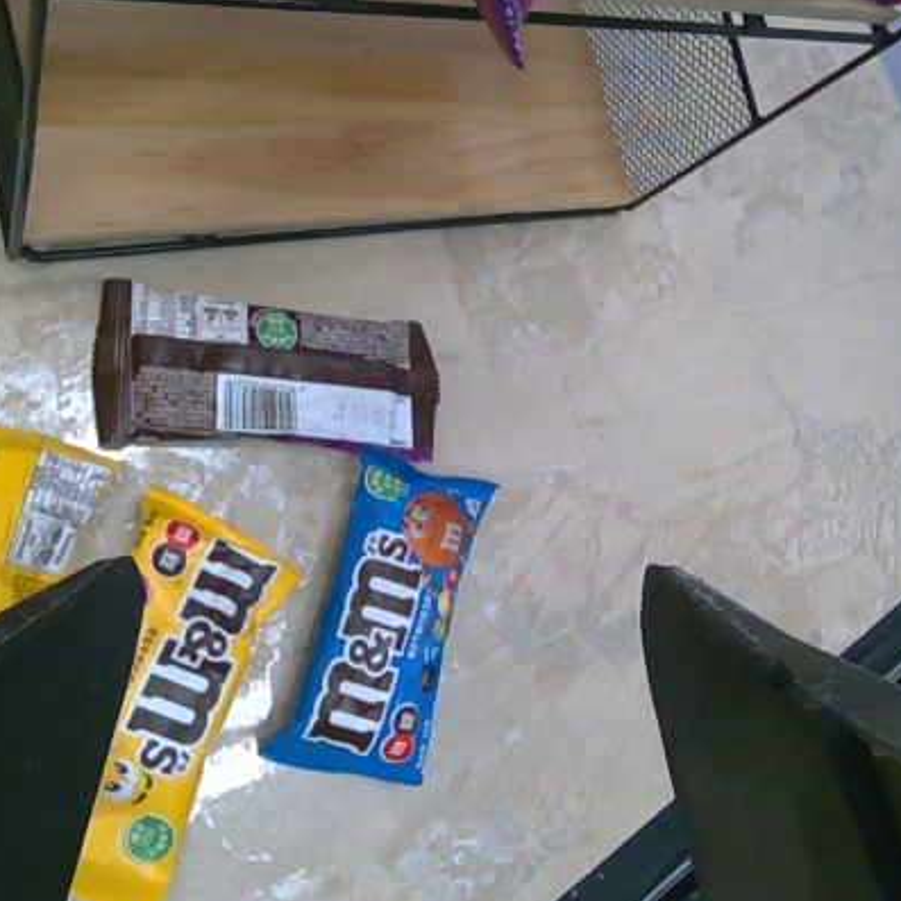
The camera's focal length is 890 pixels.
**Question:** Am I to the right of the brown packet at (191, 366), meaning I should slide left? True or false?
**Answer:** True.

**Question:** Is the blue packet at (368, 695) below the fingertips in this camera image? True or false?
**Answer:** True.

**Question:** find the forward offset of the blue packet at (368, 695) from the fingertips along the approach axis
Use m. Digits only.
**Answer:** 0.07

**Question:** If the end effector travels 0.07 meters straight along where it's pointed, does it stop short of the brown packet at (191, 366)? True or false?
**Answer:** True.

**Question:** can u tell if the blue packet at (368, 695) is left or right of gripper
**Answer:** left

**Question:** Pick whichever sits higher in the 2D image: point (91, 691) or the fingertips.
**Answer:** The fingertips.

